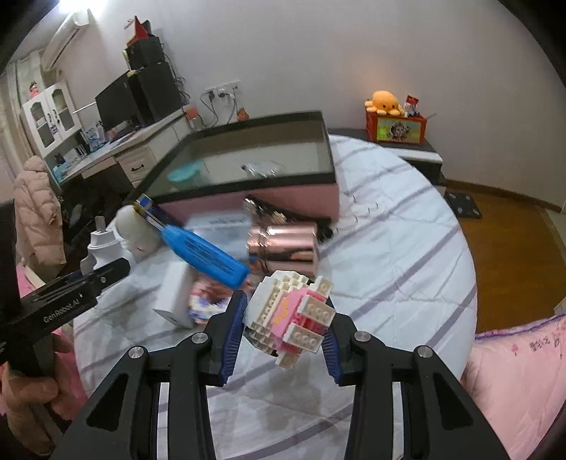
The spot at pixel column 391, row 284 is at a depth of 16.6 centimetres.
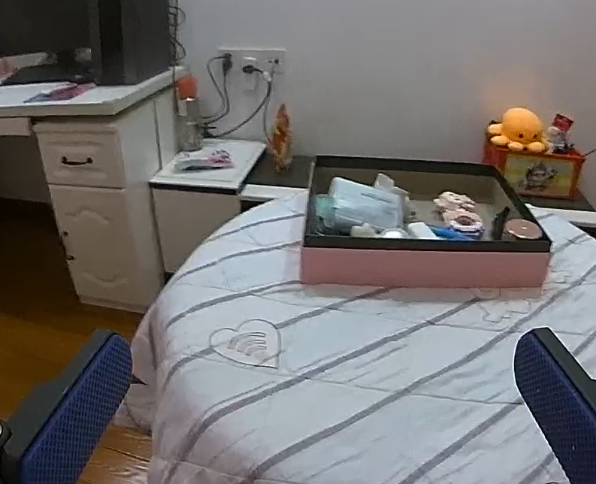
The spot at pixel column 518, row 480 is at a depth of 27.9 centimetres.
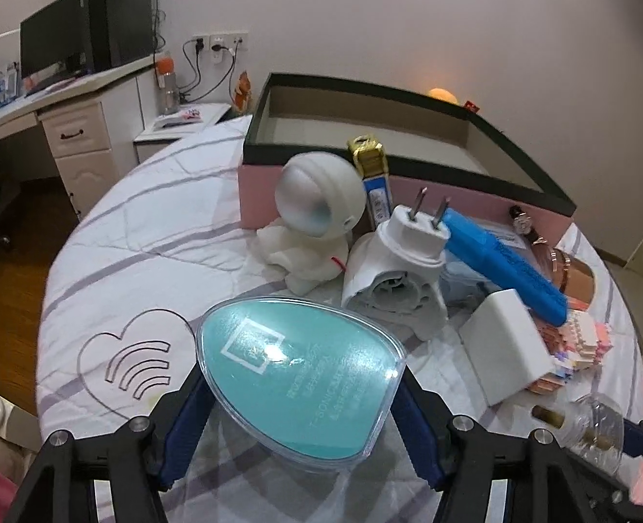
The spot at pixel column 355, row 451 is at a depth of 7.4 centimetres.
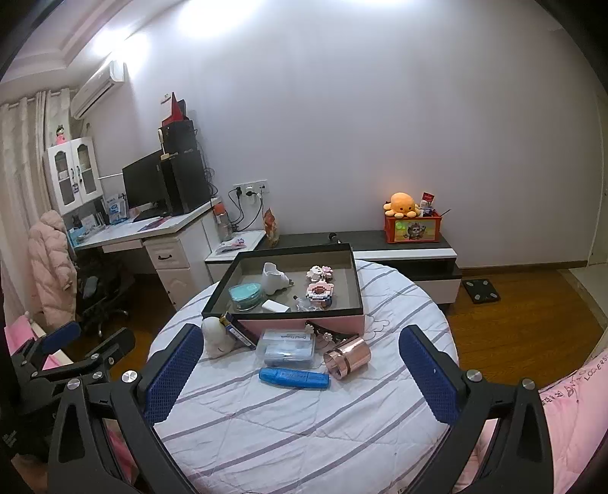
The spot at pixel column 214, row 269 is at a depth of 138.8 centimetres.
